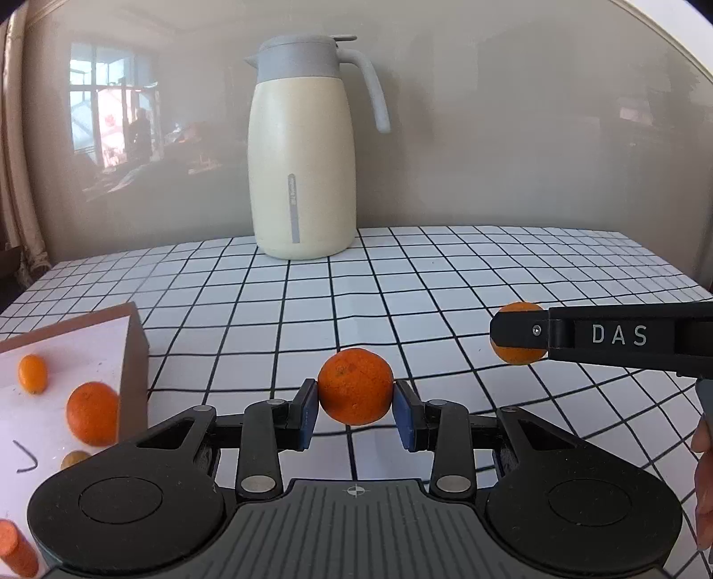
> What's the camera depth reading for the orange tangerine near (355,385), in cm?
13.7 centimeters.
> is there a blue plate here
No.
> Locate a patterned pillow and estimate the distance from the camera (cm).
I'd need a view that shows the patterned pillow, and this one doesn't.
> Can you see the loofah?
No.
> How far does the camera sit from point (213,134), in cm?
41.4 centimeters.
> Is it the case that the checked tablecloth near (446,276) is closer to the camera than point (539,363)?
No.
